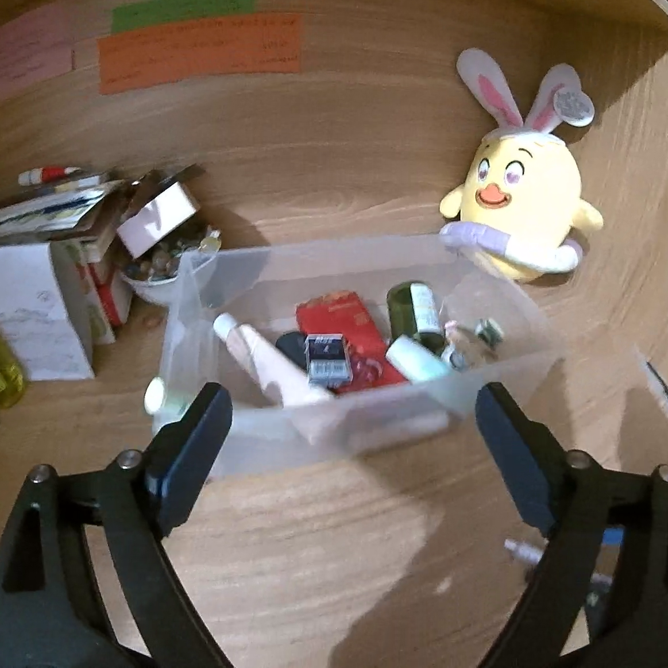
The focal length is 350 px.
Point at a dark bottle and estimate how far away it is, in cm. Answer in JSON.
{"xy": [410, 301], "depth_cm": 27.7}
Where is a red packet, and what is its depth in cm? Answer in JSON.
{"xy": [343, 313], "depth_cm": 28.8}
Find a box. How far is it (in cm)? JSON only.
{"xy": [257, 285], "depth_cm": 29.6}
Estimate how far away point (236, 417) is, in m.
0.15
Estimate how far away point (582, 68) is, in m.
0.30
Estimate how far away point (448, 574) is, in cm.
15.2
